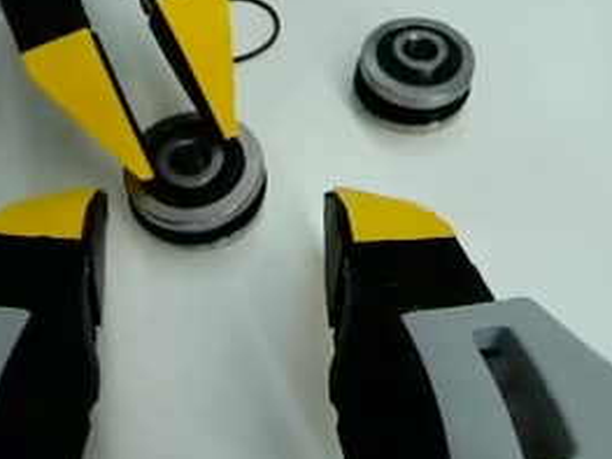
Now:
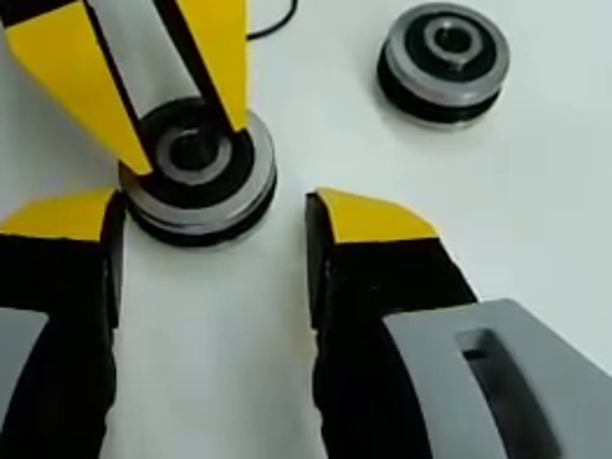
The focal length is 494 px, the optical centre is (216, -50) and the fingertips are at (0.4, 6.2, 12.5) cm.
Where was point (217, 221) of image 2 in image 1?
[212, 219]
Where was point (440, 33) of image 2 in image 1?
[409, 45]
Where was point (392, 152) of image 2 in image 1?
[371, 155]
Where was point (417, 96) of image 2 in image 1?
[390, 102]
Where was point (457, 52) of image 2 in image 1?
[424, 60]
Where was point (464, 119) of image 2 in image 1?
[436, 121]
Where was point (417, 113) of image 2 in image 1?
[392, 117]
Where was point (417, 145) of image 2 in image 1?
[394, 147]
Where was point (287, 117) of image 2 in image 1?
[273, 126]
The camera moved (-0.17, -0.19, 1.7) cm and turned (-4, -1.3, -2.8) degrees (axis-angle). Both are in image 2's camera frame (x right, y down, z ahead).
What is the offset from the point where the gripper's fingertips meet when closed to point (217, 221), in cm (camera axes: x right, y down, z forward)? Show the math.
In image 1: (212, 219)
Lens distortion: large, but it has little effect on this depth
Without the rotation = (212, 219) rotated by (4, 1.3, 2.8) degrees = (211, 176)
Disparity in y = 176 - 221 = -45 px
Pixels from centre = 176 - (-50) = 226 px
Depth = (focal length × move down - pixels from centre × move ahead) / disparity = (494 × (-0.19) - 226 × 1.7) / (-45) = (-93.86 - 384.2) / (-45) = -478.06 / (-45) = 10.6 cm
Right of the camera ≈ 0.0 cm
Down from the camera ≈ 6.5 cm
Offset = (right, down, depth) - fingertips = (0.0, 6.5, 10.6) - (0.4, 6.2, 12.5) = (-0.4, 0.3, -1.9) cm
Between the fingers? yes
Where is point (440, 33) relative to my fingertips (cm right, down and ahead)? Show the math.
In image 1: (409, 45)
Lens distortion: too large to triangulate
Depth by eye ≈ 14.5 cm
Right of the camera ≈ 7.2 cm
Down from the camera ≈ 2.7 cm
Offset = (right, down, depth) - fingertips = (7.2, 2.7, 14.5) - (0.4, 6.2, 12.5) = (6.8, -3.5, 2.0) cm
Between the fingers? no
